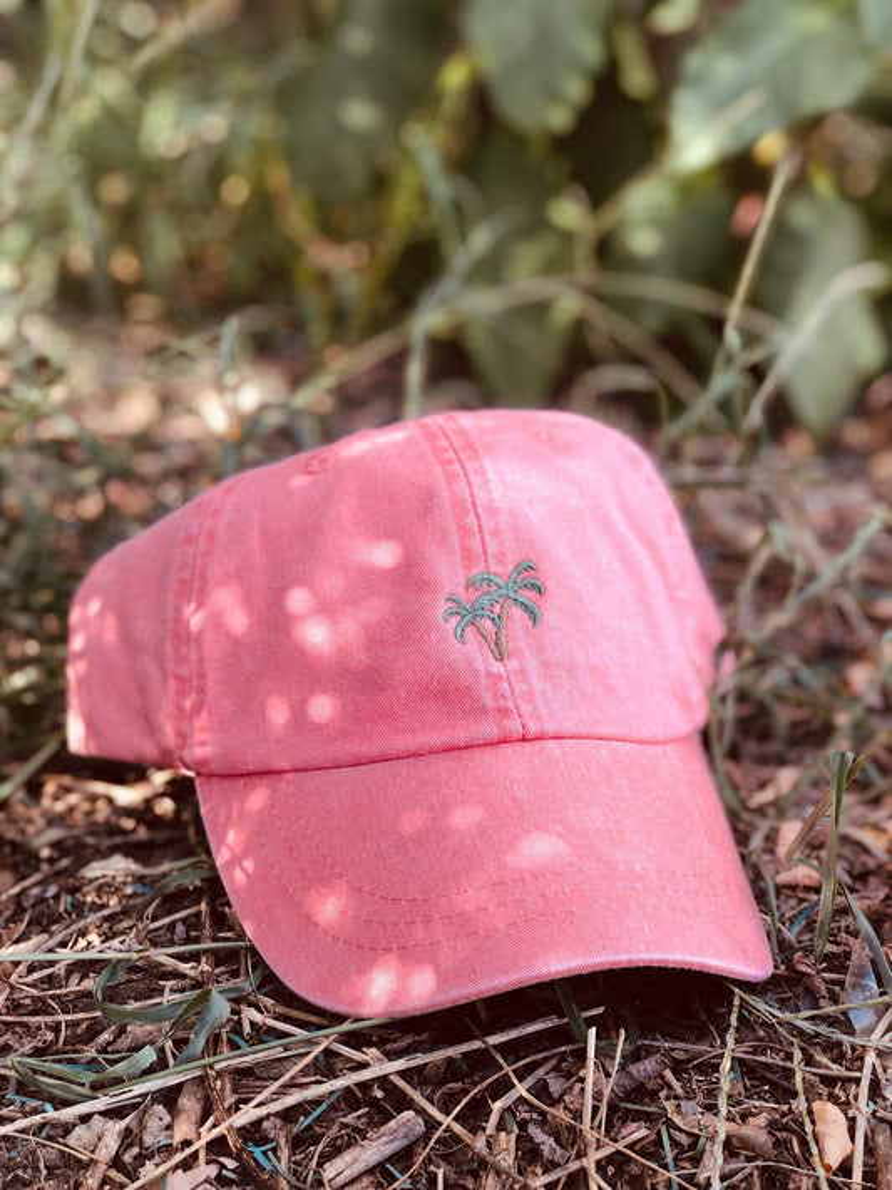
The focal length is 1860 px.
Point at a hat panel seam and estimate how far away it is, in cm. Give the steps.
Position in the image: (447, 750)
Endpoints: (196, 775), (703, 725)
Span in pixels = √((703 − 196)² + (775 − 725)²) = 509 px
True span ≈ 14.9 cm
Distance from the camera = focal length × true span / span in pixels = 1860 × 14.9 / 509 = 54.4 cm
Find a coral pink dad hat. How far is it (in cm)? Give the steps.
Position in the image: (430, 708)
Endpoints: (129, 543), (762, 929)
Span in pixels = √((762 − 129)² + (929 − 543)²) = 741 px
True span ≈ 22.1 cm
Distance from the camera = focal length × true span / span in pixels = 1860 × 22.1 / 741 = 55.5 cm
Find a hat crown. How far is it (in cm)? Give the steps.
Position in the image: (407, 603)
Endpoints: (76, 648), (698, 568)
Span in pixels = √((698 − 76)² + (648 − 568)²) = 627 px
True span ≈ 19.1 cm
Distance from the camera = focal length × true span / span in pixels = 1860 × 19.1 / 627 = 56.7 cm
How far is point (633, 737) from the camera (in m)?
0.56
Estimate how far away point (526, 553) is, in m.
0.56
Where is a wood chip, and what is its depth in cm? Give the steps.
Position in the image: (830, 1133)
Endpoints: (825, 1100), (832, 1172)
Span in pixels = √((832 − 825)² + (1172 − 1100)²) = 72 px
True span ≈ 2.0 cm
Distance from the camera = focal length × true span / span in pixels = 1860 × 2.0 / 72 = 51.7 cm
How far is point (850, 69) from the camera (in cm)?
81.8
